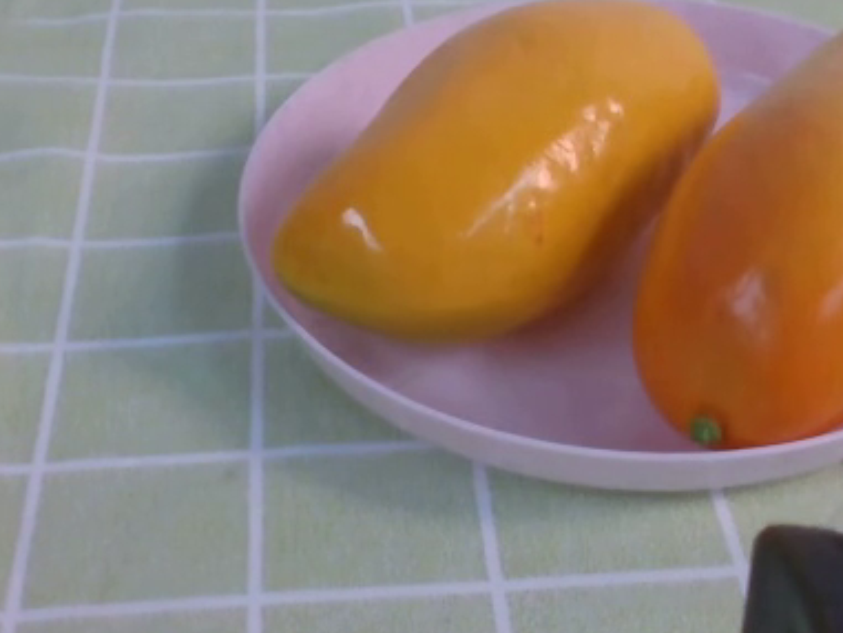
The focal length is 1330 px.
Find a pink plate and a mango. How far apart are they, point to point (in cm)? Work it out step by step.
Pink plate: pixel (549, 403), depth ≈ 29.0 cm
Mango: pixel (534, 142), depth ≈ 27.8 cm
Difference across the image ≈ 5.5 cm
Depth difference = 29.0 - 27.8 = 1.2 cm
Total distance = √(difference across the image² + depth difference²) = √(5.5² + 1.2²) = 5.6 cm
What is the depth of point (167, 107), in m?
0.39
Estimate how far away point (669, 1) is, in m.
0.38
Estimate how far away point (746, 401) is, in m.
0.25
